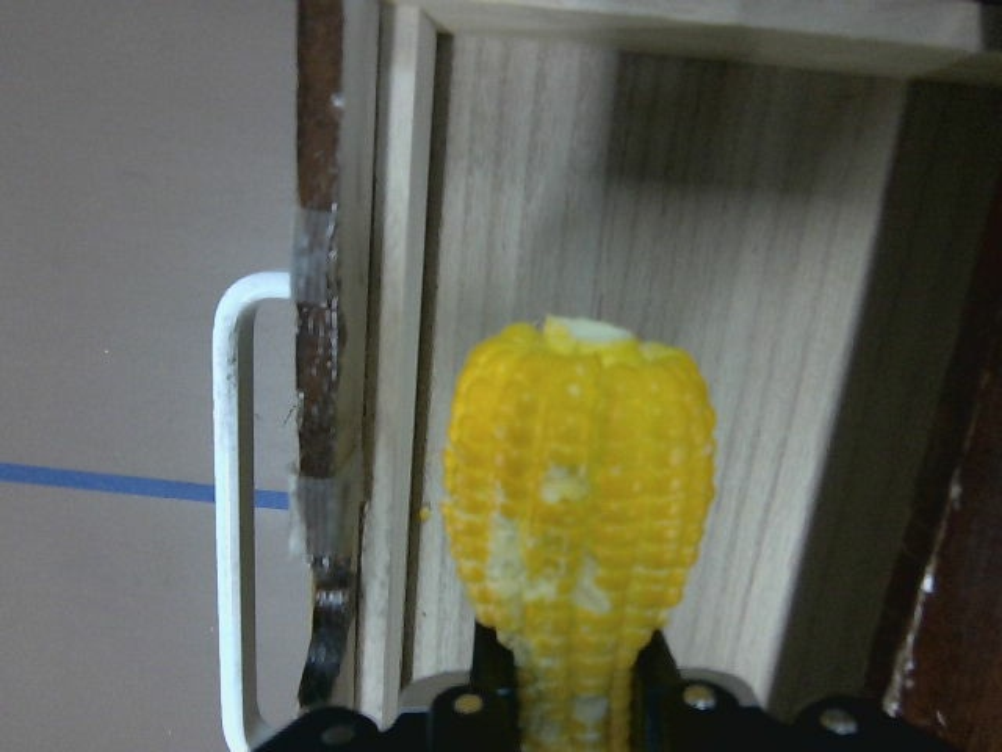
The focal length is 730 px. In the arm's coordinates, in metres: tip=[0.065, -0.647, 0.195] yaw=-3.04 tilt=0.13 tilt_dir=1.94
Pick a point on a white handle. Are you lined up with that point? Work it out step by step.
White handle: pixel (245, 729)
Where the gripper would land: (561, 639)
Error right in the image ≈ -0.100 m
Error up in the image ≈ -0.077 m
Image right, in the arm's axes = (cos(yaw), sin(yaw)) = (cos(-3.04), sin(-3.04)) = (-0.995, -0.101)
Image up, in the arm's axes = (-sin(yaw), cos(yaw)) = (0.101, -0.995)
Move = error right × image right + error up × image up = -0.100 × (-0.995, -0.101) + (-0.077) × (0.101, -0.995) = (0.092, 0.087) m
Target = tip + move = (0.065, -0.647) + (0.092, 0.087) = (0.157, -0.560) m
Length of the move = √(0.092² + 0.087²) = 0.127 m
Lined up (within 0.02 m)? 0.127 ≥ 0.02, so no
